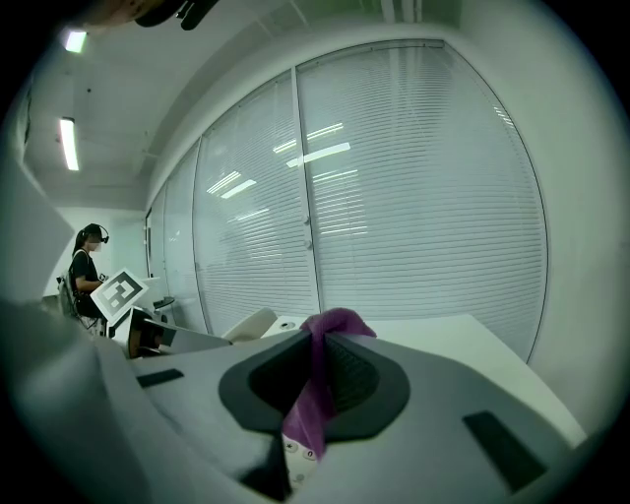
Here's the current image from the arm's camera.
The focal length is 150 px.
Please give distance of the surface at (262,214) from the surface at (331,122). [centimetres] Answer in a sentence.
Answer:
The surface at (262,214) and the surface at (331,122) are 58.0 cm apart.
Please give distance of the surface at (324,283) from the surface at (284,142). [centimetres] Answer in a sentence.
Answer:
The surface at (324,283) and the surface at (284,142) are 75.4 cm apart.
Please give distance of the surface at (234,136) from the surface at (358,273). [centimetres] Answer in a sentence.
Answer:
The surface at (234,136) and the surface at (358,273) are 126.8 cm apart.
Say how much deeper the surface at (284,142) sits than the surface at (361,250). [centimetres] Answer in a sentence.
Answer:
Relative to the camera, the surface at (284,142) is deeper than the surface at (361,250) by 11.5 cm.
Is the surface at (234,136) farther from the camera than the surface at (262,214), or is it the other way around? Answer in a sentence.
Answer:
Ranking the surface at (234,136) and the surface at (262,214) by depth, the farther comes out as the surface at (234,136).
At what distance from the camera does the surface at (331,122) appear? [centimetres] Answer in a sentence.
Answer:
The depth at the surface at (331,122) is 58.0 cm.
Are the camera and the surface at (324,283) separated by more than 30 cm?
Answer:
yes
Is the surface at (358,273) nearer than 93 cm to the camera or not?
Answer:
yes
